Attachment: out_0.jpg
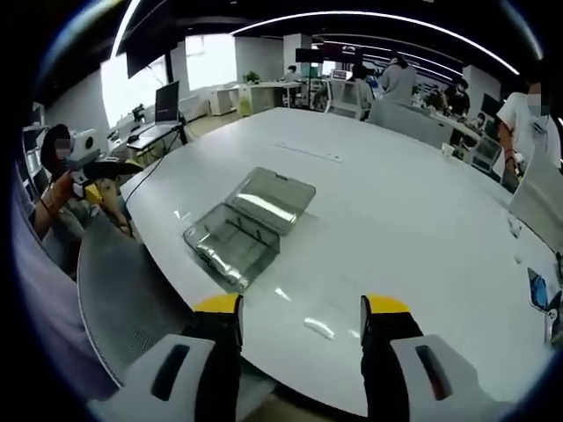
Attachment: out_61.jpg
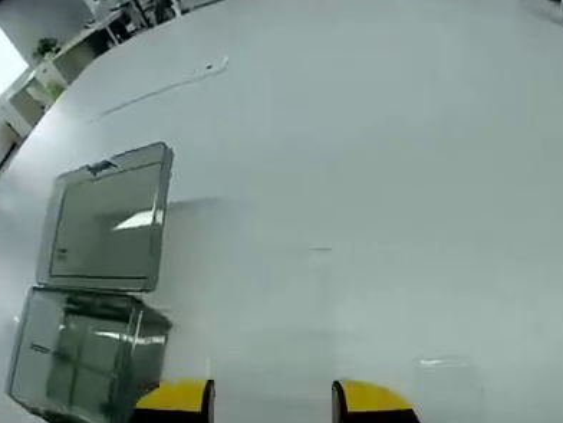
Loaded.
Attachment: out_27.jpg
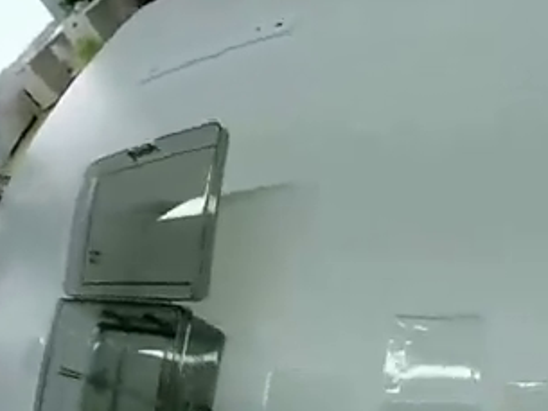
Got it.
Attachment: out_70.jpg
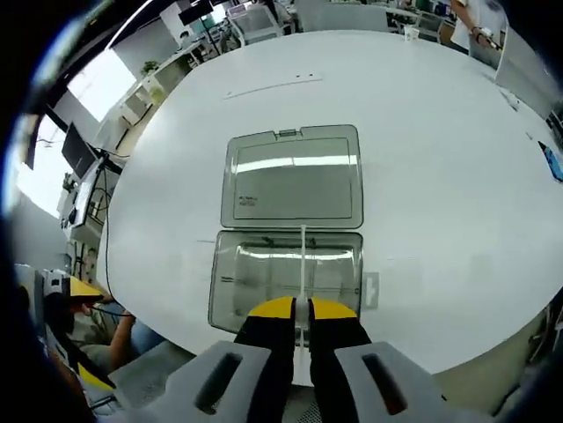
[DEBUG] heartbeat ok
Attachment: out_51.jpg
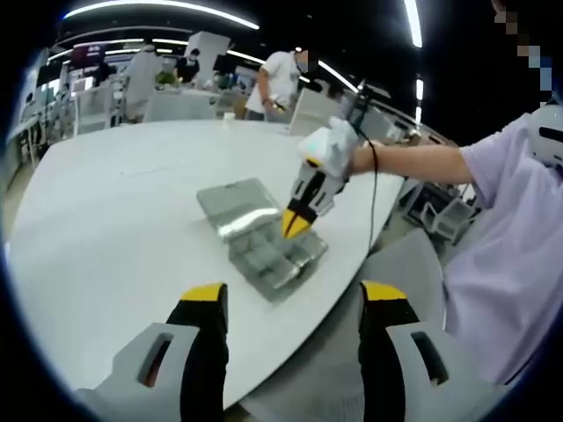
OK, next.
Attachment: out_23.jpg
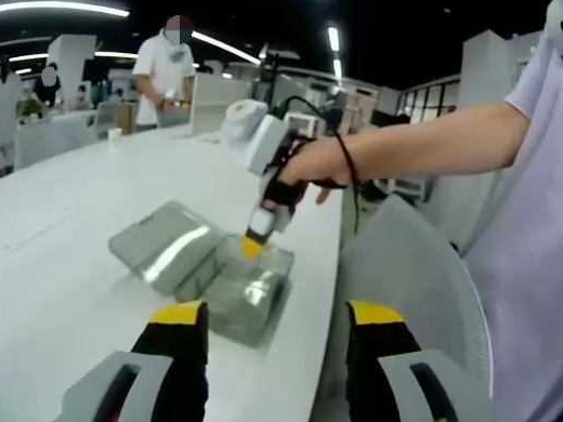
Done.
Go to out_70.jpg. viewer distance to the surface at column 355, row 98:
0.31m.
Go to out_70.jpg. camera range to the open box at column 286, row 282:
0.21m.
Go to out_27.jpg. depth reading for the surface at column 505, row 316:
0.17m.
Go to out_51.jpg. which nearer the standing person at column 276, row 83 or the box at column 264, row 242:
The box.
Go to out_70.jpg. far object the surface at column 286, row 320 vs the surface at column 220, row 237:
The surface at column 220, row 237.
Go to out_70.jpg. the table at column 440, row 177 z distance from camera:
0.22m.
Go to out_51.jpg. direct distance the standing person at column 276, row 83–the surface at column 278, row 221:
1.59m.
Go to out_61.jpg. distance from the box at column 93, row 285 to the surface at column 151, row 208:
0.08m.
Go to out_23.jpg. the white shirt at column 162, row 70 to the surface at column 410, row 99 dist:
6.39m.
